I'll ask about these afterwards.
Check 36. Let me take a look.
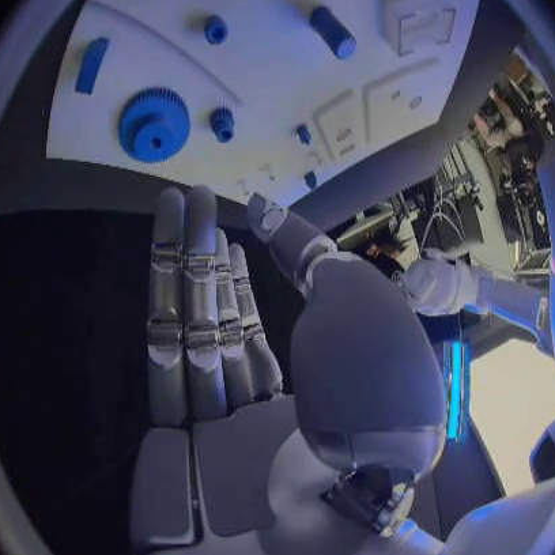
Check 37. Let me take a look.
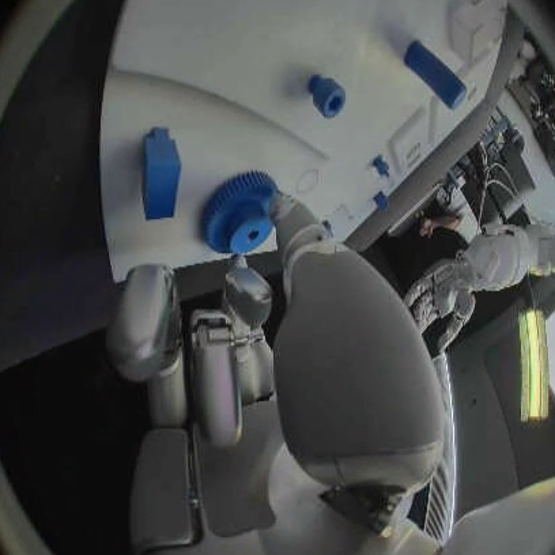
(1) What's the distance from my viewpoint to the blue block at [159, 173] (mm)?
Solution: 53 mm.
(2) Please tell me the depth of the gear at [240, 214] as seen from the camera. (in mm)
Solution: Around 111 mm.
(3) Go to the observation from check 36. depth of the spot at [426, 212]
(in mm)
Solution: Close to 705 mm.
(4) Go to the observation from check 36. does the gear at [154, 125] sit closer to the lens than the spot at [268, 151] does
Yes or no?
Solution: Yes
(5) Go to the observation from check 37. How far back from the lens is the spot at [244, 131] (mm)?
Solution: Around 85 mm.
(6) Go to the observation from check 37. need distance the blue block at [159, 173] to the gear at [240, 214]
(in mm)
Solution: They're about 61 mm apart.
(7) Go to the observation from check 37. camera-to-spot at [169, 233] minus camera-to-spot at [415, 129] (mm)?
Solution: Estimated -39 mm.
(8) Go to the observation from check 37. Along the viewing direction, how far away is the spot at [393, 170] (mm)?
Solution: It's about 226 mm away.
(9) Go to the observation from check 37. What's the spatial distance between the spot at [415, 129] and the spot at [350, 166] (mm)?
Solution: About 94 mm, straight-line.
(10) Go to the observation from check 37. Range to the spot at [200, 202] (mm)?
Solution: Somewhere near 106 mm.
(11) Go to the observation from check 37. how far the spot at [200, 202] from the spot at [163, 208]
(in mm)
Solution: Estimated: 46 mm.
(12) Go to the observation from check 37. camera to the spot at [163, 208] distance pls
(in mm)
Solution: Maybe 64 mm.
